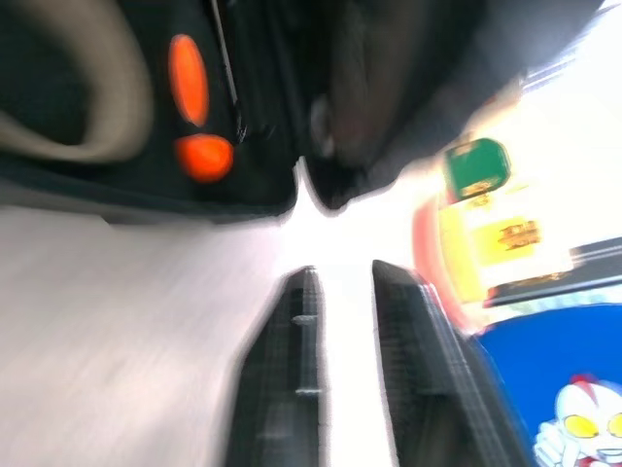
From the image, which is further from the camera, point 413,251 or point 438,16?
point 413,251

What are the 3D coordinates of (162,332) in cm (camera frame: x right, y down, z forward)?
(-4.7, 3.3, 12.5)

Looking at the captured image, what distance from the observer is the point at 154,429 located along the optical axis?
11.2 centimetres

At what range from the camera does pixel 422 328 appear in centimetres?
6.7

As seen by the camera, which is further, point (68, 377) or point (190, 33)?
point (190, 33)

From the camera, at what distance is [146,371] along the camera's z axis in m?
0.116

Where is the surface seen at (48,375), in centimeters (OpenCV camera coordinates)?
(-6.5, 3.6, 9.5)

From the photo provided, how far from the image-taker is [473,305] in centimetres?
37.0

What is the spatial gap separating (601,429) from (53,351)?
1.425 ft

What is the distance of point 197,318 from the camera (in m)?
0.138

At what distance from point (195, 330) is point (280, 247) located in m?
0.063

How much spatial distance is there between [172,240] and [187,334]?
1.32 inches

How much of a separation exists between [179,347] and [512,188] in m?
0.436

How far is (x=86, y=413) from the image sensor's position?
9.9 cm

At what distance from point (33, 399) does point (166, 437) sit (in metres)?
0.039

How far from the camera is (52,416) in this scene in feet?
0.306

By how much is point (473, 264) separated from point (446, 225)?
0.154 ft

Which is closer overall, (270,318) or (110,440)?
(270,318)

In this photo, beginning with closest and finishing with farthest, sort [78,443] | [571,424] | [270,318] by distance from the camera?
[270,318]
[78,443]
[571,424]

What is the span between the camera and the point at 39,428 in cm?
9.0

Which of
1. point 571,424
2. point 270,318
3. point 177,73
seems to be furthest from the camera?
point 571,424

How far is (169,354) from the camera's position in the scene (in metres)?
0.125

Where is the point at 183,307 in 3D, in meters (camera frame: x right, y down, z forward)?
(-0.043, 0.026, 0.134)
